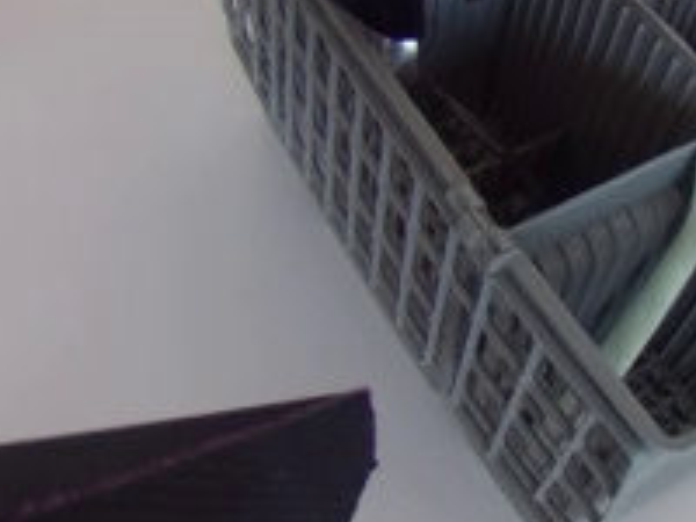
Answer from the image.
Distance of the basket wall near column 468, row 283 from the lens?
About 185 millimetres from the camera.

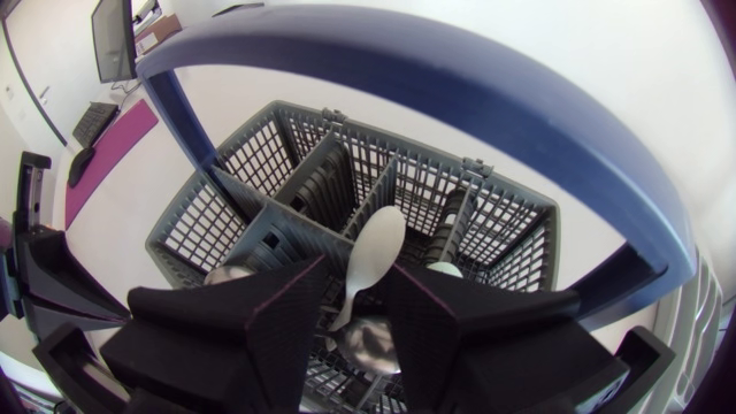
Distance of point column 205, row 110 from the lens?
About 413 millimetres from the camera.

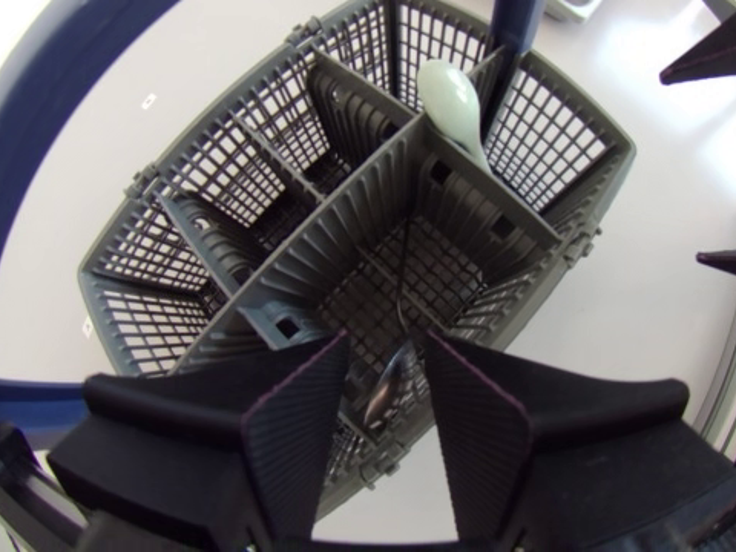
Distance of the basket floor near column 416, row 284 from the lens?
About 213 millimetres from the camera.

